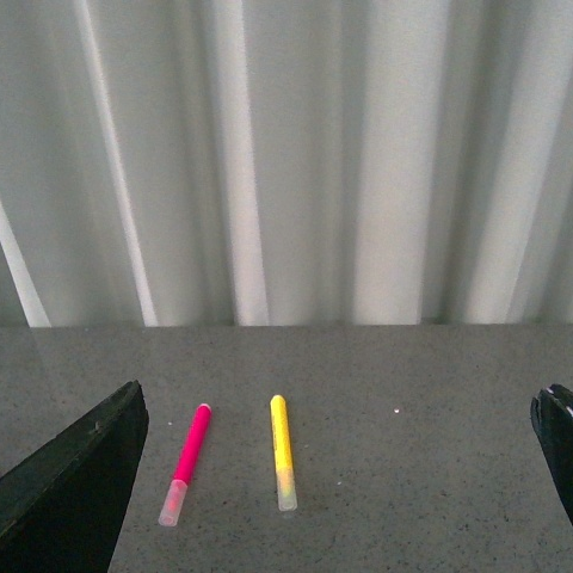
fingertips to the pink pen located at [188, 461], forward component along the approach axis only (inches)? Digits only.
8.8
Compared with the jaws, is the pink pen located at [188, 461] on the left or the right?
left
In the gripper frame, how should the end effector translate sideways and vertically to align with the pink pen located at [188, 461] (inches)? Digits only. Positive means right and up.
(-4.2, -11.2)
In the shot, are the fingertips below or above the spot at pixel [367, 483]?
above
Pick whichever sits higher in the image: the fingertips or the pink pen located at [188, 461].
the fingertips
